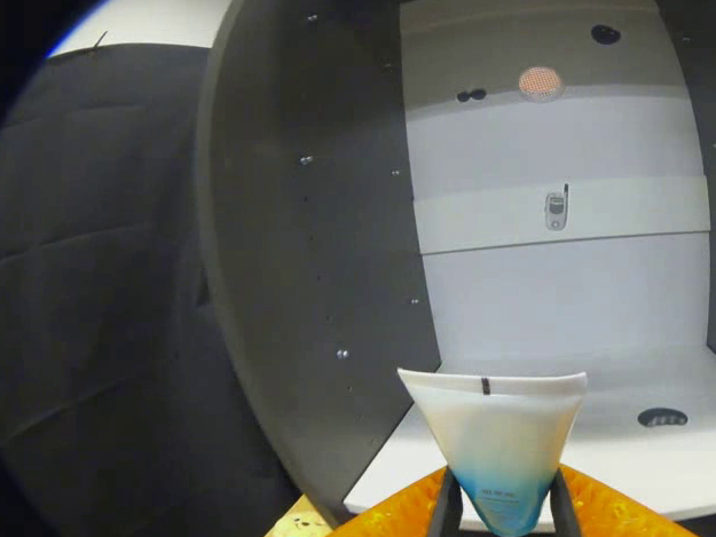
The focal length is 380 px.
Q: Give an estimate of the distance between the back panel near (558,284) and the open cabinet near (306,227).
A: Somewhere around 11.2in.
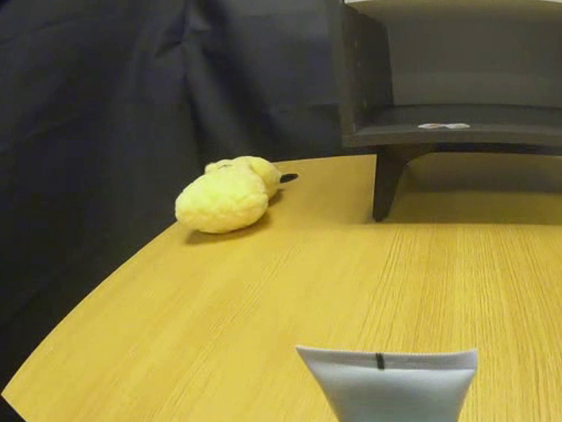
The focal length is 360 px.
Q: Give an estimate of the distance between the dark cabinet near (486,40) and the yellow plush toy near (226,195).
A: Somewhere around 18.6in.
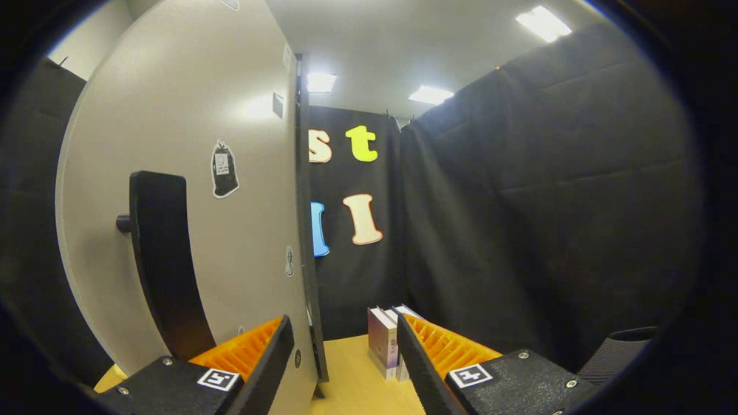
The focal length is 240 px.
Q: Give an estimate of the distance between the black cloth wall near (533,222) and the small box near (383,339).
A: Somewhere around 24.8in.
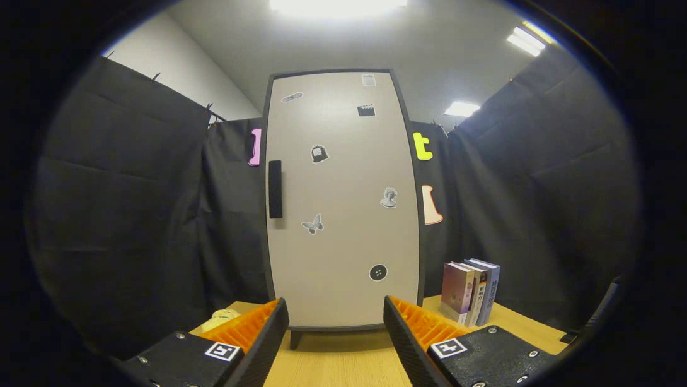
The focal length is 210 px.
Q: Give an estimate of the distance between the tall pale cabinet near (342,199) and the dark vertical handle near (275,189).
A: Somewhere around 5.8in.
